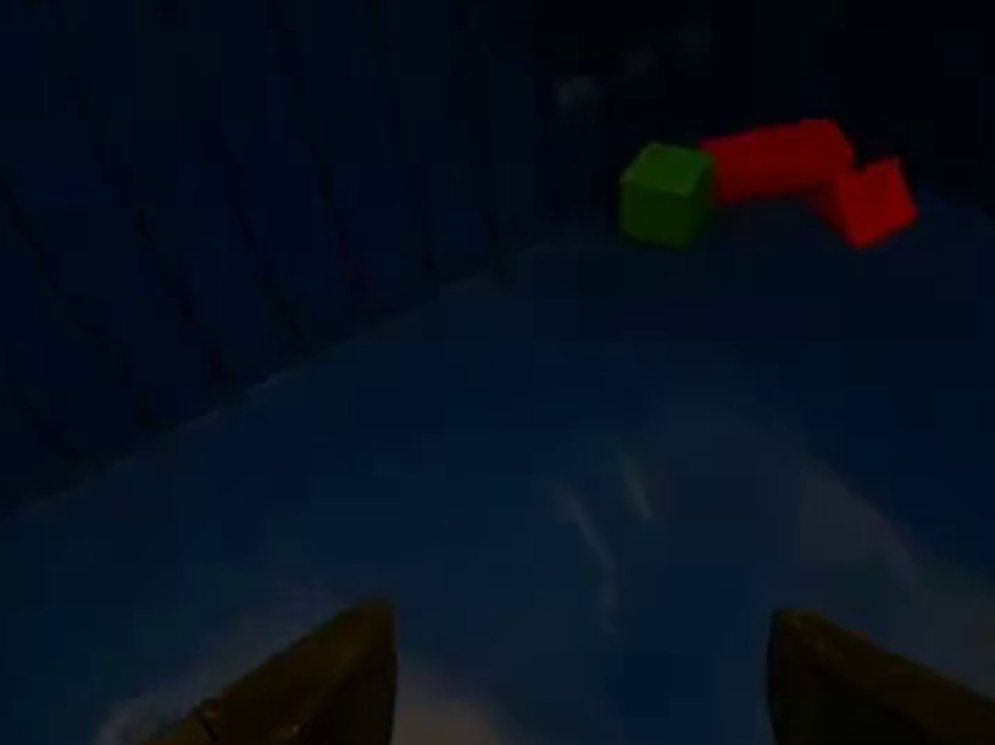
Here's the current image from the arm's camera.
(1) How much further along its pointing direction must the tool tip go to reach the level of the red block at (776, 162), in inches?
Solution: ~12 in
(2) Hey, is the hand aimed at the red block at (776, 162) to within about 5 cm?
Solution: No
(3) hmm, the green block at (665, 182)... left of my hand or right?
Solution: Right
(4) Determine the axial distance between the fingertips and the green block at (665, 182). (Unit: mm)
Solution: ~292 mm
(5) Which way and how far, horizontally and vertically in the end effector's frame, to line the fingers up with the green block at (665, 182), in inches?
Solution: Right by 2 in and up by 2 in
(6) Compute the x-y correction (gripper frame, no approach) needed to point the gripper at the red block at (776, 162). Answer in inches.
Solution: Right by 4 in and up by 2 in
